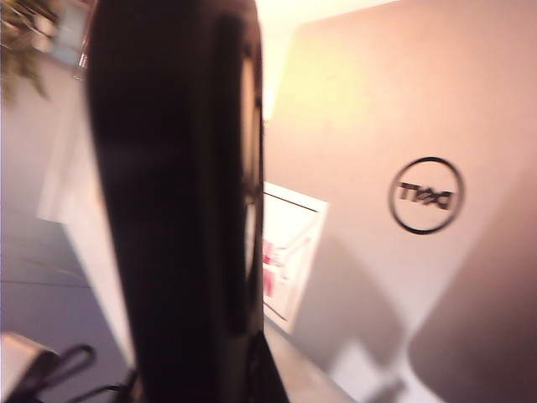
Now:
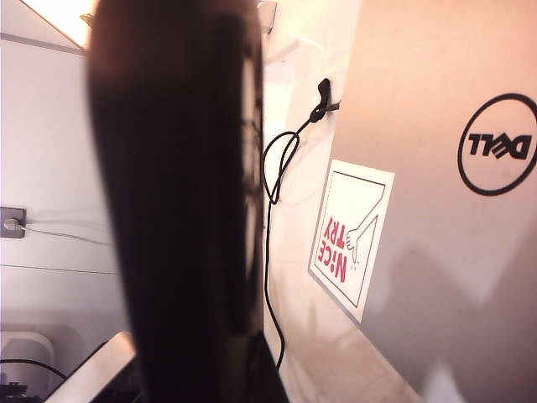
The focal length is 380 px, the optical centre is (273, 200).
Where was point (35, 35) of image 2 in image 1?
out of view
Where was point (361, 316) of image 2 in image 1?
[291, 328]
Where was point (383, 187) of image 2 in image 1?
[315, 213]
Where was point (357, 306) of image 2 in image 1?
[286, 319]
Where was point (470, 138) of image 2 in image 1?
[400, 185]
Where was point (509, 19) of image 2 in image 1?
[438, 98]
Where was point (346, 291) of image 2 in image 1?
[273, 306]
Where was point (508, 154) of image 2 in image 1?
[434, 203]
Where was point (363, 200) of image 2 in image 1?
[295, 223]
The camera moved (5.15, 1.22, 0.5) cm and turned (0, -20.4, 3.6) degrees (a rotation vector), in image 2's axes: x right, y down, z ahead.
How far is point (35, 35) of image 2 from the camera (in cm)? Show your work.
In image 1: out of view, so can't triangulate
Estimated depth ≈ 97.0 cm
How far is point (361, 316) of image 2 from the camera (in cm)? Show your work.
In image 1: (291, 328)
Lens distortion: small
With the camera's turn undone = (291, 328) rotated by (0, 20.4, -3.6) degrees = (444, 334)
Shift in x = 444 − 361 = 83 px
Pixels from centre = 444 − 273 = 171 px
Depth = (focal length × move right − pixels from centre × move ahead) / shift = (380 × 5.15 − 171 × 0.5) / 83 = (1957 − 85.5) / 83 = 1871.5 / 83 = 22.5 cm
